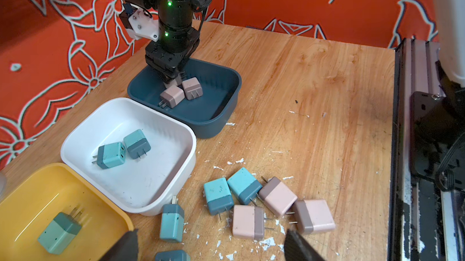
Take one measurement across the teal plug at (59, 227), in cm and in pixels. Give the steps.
Actual size ≈ 4.4 cm
Edge pixels: (51, 221), (73, 238)
Apparent size = √((73 − 51)² + (238 − 221)²) = 28 px
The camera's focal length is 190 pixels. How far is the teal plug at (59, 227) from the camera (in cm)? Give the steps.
Distance from the camera = focal length × actual size / apparent size = 190 × 4.4 / 28 = 29.9 cm
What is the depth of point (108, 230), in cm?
32.5
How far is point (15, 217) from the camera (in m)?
0.328
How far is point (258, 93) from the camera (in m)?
0.470
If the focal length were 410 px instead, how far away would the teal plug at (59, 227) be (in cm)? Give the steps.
Distance from the camera = focal length × actual size / apparent size = 410 × 4.4 / 28 = 64.4 cm
